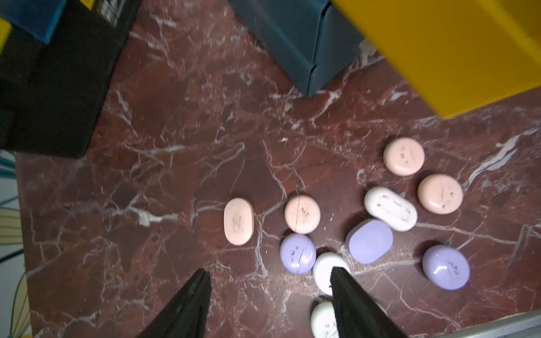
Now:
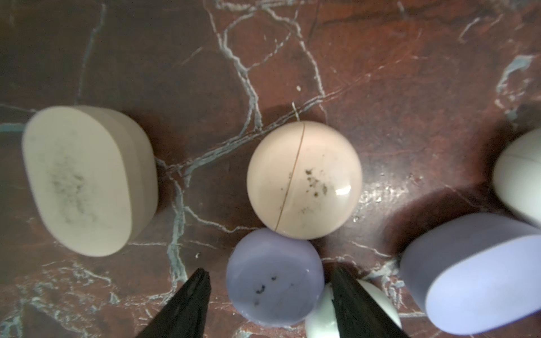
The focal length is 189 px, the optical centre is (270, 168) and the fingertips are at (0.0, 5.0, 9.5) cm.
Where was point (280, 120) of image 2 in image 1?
[292, 195]
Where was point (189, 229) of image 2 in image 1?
[263, 240]
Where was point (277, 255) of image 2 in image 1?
[297, 239]
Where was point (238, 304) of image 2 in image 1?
[286, 262]
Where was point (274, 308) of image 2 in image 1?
[299, 259]
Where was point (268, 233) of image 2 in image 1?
[293, 233]
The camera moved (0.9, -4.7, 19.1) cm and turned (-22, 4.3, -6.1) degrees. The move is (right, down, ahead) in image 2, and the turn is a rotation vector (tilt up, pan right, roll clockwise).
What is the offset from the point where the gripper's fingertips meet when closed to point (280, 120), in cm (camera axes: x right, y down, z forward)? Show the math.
In image 1: (292, 195)
Lens distortion: small
Without the rotation = (292, 195) rotated by (22, -4.3, 6.1) degrees = (279, 123)
Parallax in y = 123 − 120 = 3 px, too small to triangulate
Estimated depth ≈ 9.0 cm
Right of the camera ≈ 0.5 cm
Down from the camera ≈ -2.1 cm
From the fingertips = (right, down, depth) − fingertips = (0.5, -2.1, 9.0) − (0.0, 5.0, 9.5) = (0.5, -7.1, -0.5) cm
Between the fingers? no
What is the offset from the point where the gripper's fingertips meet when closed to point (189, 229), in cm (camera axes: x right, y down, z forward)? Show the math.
In image 1: (263, 240)
Lens distortion: small, but non-square pixels can throw off triangulation
Estimated depth ≈ 10.6 cm
Right of the camera ≈ -4.5 cm
Down from the camera ≈ 3.2 cm
From the fingertips = (right, down, depth) − fingertips = (-4.5, 3.2, 10.6) − (0.0, 5.0, 9.5) = (-4.5, -1.8, 1.1) cm
Between the fingers? no
